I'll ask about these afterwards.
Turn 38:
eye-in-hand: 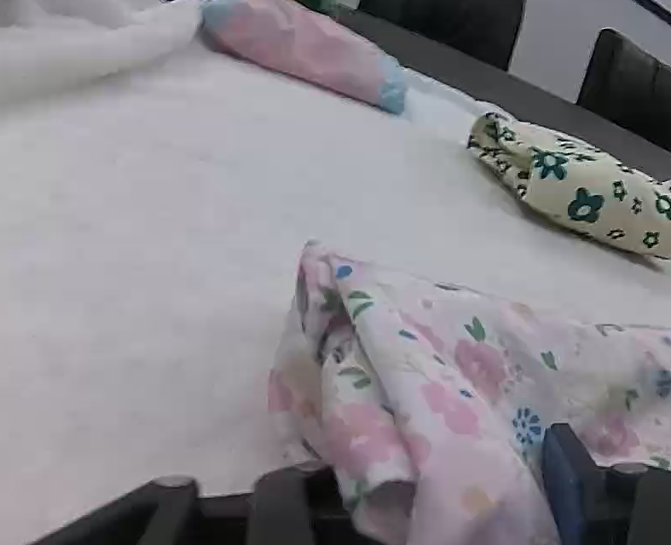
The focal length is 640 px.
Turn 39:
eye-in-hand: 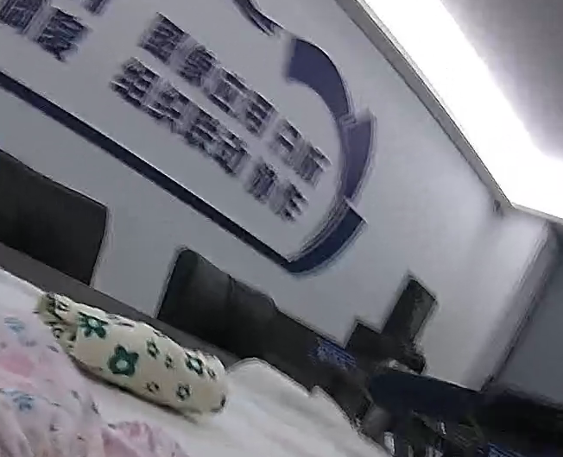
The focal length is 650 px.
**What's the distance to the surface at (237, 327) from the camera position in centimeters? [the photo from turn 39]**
Around 219.2 cm.

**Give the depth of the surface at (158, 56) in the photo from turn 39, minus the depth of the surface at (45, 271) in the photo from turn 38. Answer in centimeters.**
282.7 cm.

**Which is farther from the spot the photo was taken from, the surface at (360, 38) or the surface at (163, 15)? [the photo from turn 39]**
The surface at (360, 38).

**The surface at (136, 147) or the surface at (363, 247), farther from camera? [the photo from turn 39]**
The surface at (363, 247).

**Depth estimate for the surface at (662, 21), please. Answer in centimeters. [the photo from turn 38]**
Around 280.9 cm.

